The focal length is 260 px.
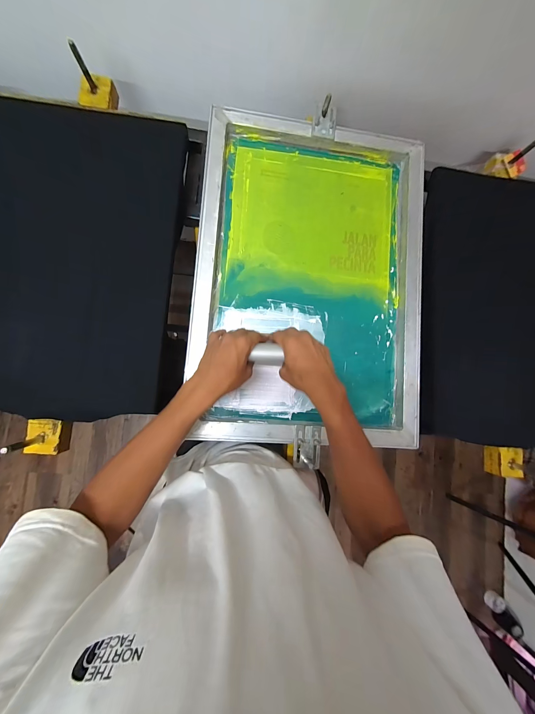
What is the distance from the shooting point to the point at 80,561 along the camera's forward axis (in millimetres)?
240

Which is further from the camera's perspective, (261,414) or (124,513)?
(261,414)

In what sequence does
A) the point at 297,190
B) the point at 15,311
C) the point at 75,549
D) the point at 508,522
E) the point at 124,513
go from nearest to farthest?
the point at 75,549 < the point at 124,513 < the point at 15,311 < the point at 297,190 < the point at 508,522

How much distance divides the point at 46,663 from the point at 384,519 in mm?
334

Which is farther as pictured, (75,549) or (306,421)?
(306,421)

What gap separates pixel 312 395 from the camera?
0.35 metres

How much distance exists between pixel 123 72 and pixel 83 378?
2.580 feet

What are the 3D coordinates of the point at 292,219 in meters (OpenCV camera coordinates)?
(0.054, -0.296, 0.552)

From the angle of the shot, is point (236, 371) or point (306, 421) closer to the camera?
point (236, 371)

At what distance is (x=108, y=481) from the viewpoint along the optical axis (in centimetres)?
30.0

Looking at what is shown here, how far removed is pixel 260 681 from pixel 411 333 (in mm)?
543

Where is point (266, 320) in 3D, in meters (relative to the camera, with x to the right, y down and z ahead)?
(-0.002, -0.074, 0.525)

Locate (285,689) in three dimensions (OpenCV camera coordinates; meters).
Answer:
(0.011, 0.197, 0.152)

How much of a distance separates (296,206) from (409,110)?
0.58m

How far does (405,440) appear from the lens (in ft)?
1.67

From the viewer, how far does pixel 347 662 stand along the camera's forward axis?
0.17 m

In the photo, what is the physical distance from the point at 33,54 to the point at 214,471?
124.3 centimetres

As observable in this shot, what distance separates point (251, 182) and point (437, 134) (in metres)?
0.67

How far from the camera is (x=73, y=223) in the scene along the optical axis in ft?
1.49

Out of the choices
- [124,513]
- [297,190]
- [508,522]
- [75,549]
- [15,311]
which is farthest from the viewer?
[508,522]

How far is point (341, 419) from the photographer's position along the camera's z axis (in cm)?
34.2

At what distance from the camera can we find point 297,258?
1.783ft

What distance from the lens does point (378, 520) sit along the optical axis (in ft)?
1.08
